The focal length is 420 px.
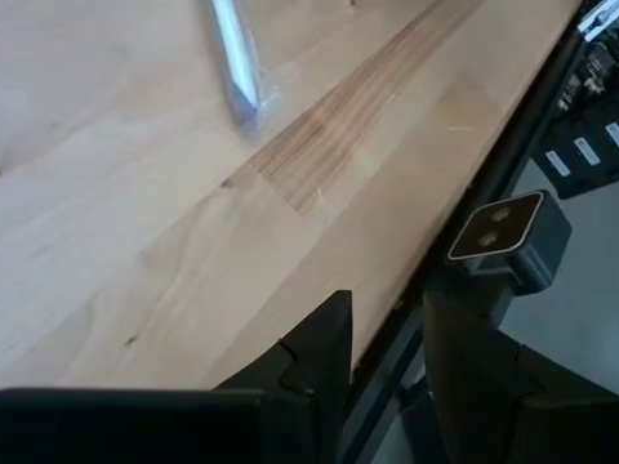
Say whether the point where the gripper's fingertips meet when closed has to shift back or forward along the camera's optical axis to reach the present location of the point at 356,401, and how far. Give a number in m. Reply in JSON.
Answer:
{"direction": "forward", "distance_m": 0.075}

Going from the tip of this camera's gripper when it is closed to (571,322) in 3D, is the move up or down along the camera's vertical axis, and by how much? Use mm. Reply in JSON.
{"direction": "down", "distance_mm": 348}

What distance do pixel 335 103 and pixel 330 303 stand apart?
0.154 m

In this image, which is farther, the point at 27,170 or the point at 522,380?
the point at 27,170

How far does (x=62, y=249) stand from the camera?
15.1 cm

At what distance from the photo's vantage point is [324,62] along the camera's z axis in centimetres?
22.7

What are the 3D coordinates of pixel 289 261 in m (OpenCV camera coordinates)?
(-0.008, 0.013, 0.188)

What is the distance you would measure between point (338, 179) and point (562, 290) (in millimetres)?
1754

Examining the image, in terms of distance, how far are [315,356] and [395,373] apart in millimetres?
139

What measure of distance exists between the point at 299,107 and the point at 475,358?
17.0cm

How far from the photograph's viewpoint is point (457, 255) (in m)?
0.205

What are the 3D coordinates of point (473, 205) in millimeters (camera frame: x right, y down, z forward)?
(102, -16, 250)

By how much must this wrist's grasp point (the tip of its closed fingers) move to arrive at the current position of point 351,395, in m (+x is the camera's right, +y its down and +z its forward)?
(-0.001, 0.054, 0.079)

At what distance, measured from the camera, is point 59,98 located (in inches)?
6.44

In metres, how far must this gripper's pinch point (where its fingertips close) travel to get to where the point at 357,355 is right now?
0.092

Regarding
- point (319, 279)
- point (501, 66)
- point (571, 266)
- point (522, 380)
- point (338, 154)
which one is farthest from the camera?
point (571, 266)

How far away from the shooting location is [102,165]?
16.4cm

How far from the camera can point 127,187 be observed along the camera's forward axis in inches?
6.53

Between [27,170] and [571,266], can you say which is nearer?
[27,170]

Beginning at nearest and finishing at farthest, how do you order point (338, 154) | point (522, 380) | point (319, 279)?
point (522, 380), point (319, 279), point (338, 154)

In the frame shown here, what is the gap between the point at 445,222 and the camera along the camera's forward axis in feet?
0.785

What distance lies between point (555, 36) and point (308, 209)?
13.12 inches

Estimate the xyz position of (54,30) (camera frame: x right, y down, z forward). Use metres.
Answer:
(-0.097, -0.078, 0.169)

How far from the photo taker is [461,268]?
0.202m

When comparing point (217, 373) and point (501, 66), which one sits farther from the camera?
point (501, 66)

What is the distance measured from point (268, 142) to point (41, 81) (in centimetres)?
8.8

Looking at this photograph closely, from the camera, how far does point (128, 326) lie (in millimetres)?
154
